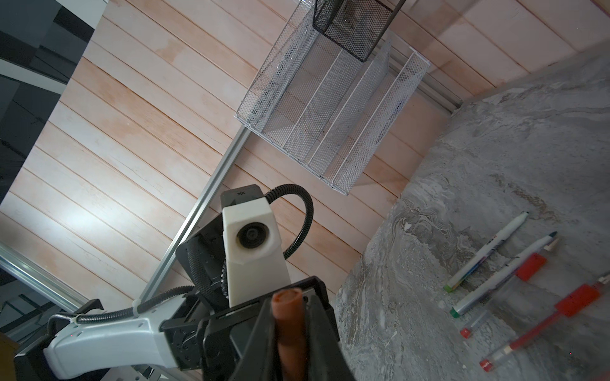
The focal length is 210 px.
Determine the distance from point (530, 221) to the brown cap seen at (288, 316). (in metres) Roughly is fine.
It comes to 0.33 metres.
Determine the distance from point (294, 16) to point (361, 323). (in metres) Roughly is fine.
It comes to 0.63 metres.
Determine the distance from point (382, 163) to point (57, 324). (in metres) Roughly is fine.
It comes to 0.68 metres.
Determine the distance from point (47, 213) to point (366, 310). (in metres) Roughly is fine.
It comes to 0.91 metres.
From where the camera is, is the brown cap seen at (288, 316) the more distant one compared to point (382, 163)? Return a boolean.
false
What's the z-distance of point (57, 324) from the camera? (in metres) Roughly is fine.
The camera is 0.27 metres from point (57, 324).
